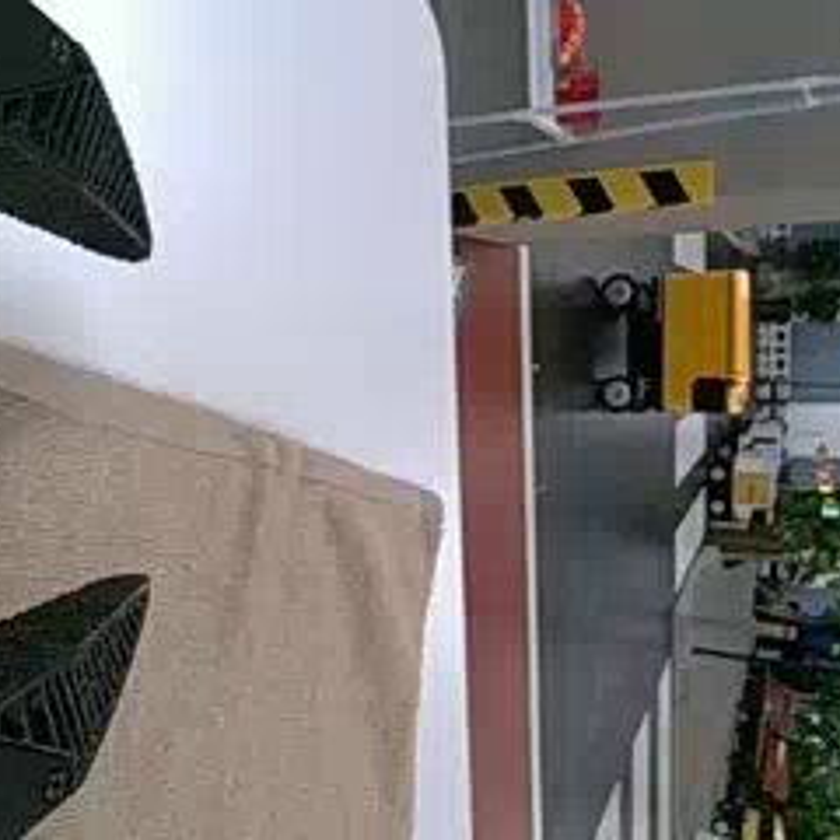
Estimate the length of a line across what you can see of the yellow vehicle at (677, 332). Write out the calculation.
Actual span ≈ 69.6 cm
Endpoints: (677, 274), (677, 411)
Apparent span = 411 - 274 = 137 px
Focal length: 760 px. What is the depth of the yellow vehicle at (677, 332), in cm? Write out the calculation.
Depth = focal length * actual span / apparent span = 760 * 69.6 / 137 = 386.1 cm
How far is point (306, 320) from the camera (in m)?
0.38
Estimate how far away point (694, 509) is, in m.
7.49
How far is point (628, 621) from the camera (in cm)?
486.4
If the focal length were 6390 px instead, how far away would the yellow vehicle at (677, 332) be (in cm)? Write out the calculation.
Depth = focal length * actual span / apparent span = 6390 * 69.6 / 137 = 3246.3 cm
